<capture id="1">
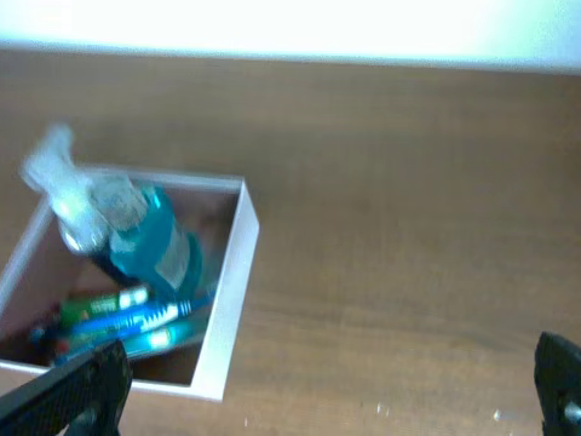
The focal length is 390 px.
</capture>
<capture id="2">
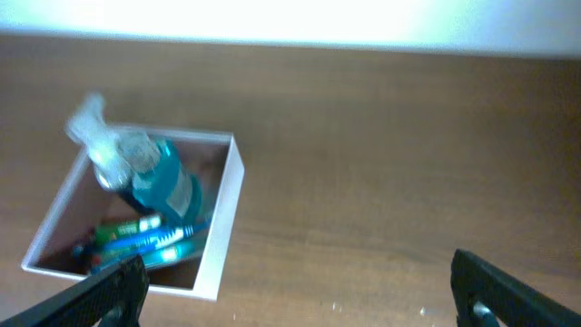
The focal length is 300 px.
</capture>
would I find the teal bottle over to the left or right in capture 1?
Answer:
left
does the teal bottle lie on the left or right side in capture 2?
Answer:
left
